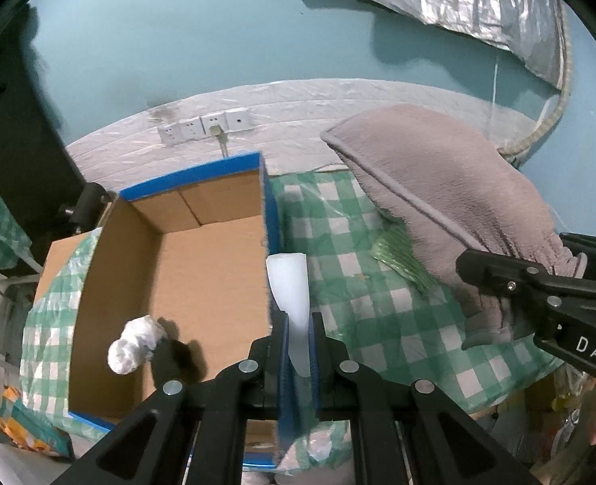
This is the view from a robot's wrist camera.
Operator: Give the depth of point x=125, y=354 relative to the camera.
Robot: Roughly 19.5 centimeters.
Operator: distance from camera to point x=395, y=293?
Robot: 30.6 centimeters or so.
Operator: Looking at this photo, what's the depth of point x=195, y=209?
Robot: Approximately 34.0 centimeters.
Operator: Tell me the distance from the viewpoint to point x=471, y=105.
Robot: Maybe 66.1 centimeters.
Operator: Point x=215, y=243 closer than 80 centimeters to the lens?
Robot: Yes
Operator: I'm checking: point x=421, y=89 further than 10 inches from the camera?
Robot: Yes
